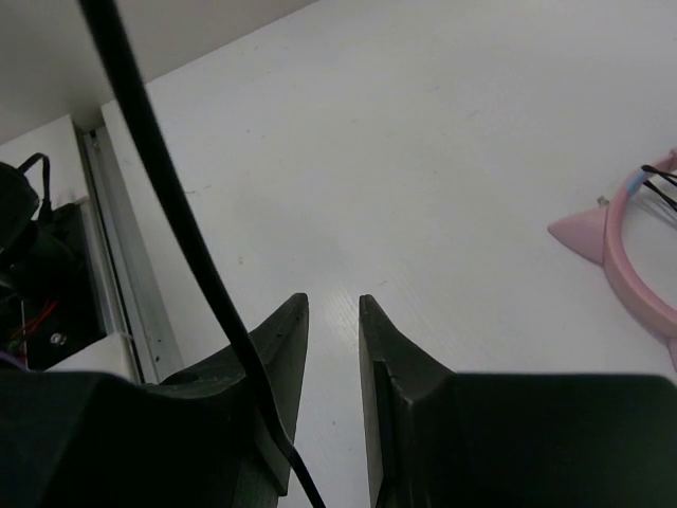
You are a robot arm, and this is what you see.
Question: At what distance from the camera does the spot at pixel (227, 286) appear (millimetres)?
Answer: 392 mm

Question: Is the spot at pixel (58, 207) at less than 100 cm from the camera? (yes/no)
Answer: Yes

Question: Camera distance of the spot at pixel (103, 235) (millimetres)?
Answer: 468 mm

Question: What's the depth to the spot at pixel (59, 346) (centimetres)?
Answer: 38.0 cm

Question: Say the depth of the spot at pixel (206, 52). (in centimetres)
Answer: 62.8 cm

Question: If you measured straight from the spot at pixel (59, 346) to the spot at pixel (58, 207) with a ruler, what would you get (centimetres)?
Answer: 18.8 cm

